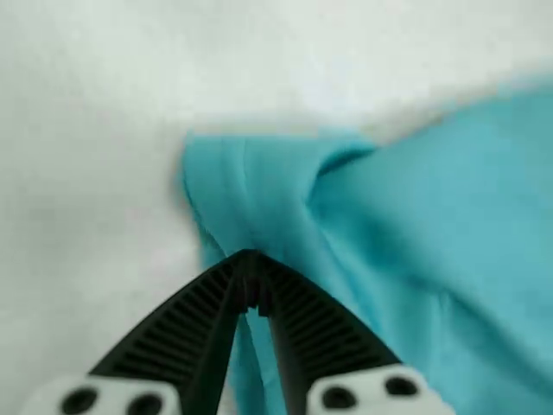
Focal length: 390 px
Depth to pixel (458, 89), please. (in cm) Around 12.6 cm.
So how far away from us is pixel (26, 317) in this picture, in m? Around 0.153 m.
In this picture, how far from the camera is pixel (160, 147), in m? Around 0.131 m.
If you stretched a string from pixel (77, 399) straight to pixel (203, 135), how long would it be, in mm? Around 84 mm.
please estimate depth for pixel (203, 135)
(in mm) Around 131 mm.
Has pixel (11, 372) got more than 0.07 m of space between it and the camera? Yes.
